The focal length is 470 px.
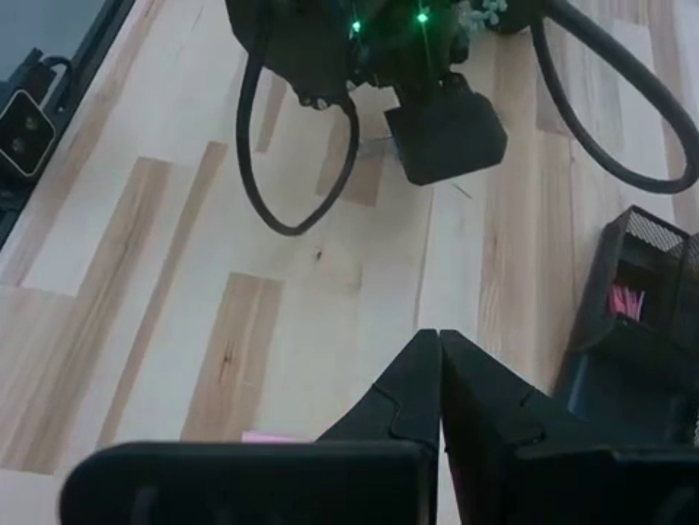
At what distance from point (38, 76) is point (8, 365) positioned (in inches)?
7.53

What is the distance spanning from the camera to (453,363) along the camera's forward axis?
0.085m

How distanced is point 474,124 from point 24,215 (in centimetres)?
30.0

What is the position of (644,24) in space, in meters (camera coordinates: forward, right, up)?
(0.496, 0.328, 0.266)

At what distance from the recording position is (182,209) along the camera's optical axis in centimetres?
34.9

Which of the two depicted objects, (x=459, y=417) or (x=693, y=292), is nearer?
(x=459, y=417)

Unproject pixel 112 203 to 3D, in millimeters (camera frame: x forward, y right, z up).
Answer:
(345, -164, 41)

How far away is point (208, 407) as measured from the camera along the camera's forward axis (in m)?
0.297

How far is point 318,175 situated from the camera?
37.2cm

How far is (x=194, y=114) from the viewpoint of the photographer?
1.253ft

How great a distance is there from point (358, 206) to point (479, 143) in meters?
0.116

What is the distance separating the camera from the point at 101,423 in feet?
0.946

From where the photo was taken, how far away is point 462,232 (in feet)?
1.196

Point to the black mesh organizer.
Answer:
(683,321)

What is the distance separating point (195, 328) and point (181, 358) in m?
0.020

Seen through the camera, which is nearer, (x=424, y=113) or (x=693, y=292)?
(x=424, y=113)

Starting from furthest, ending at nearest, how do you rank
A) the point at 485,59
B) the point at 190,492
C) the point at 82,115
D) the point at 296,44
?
the point at 485,59 > the point at 82,115 > the point at 296,44 > the point at 190,492

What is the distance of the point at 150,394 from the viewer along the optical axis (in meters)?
0.297
